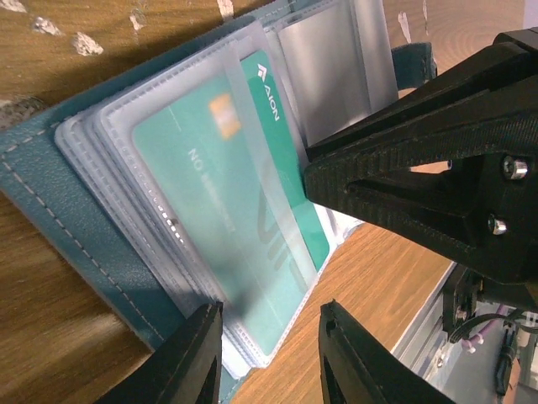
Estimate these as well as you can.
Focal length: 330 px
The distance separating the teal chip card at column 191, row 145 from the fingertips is 0.05 m.
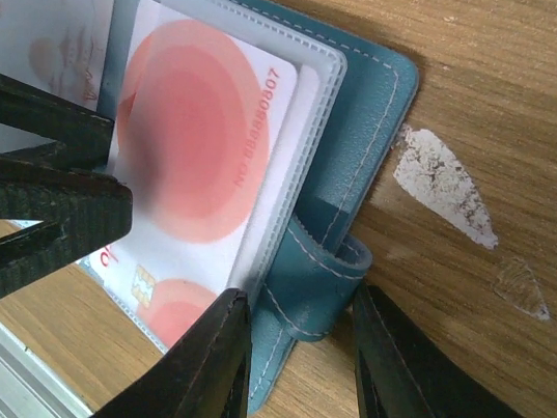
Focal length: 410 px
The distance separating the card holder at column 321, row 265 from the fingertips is 0.02 m.
